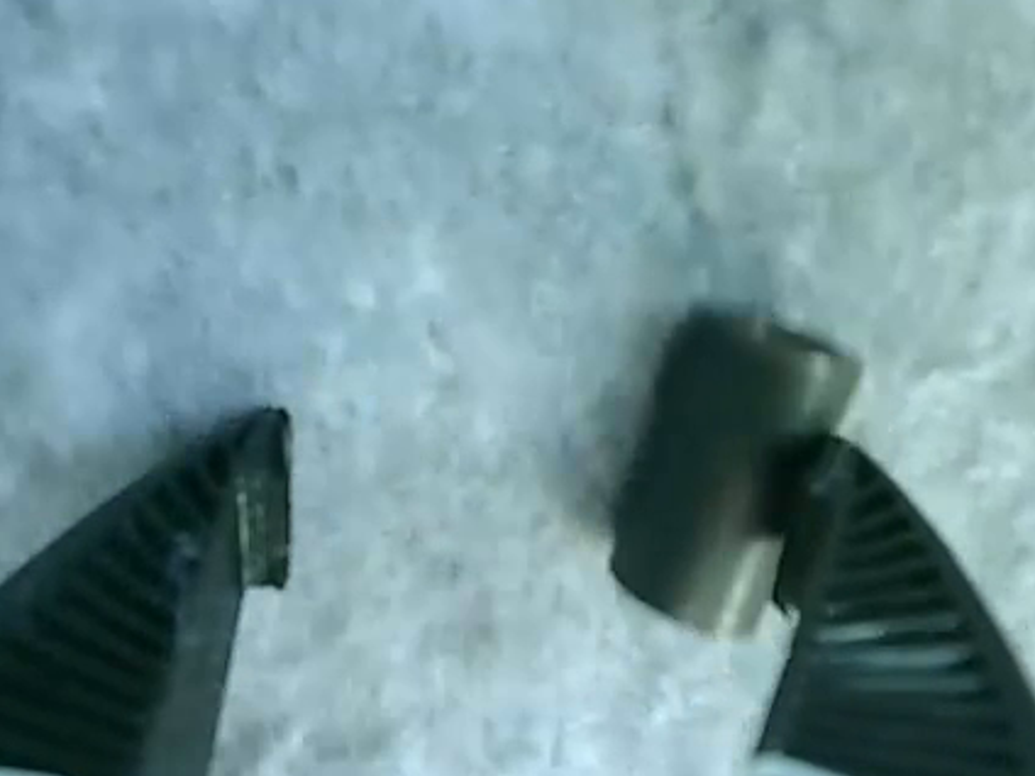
Operator: Edge to edge, how wide is the dark sleeve, in cm? Number only.
Robot: 1.8
Operator: Checking: how far is the dark sleeve from my camera right now, in cm? Number only.
Robot: 12.1
Operator: Whats the length of the dark sleeve
Report lengths in cm. Number only.
Robot: 3.5
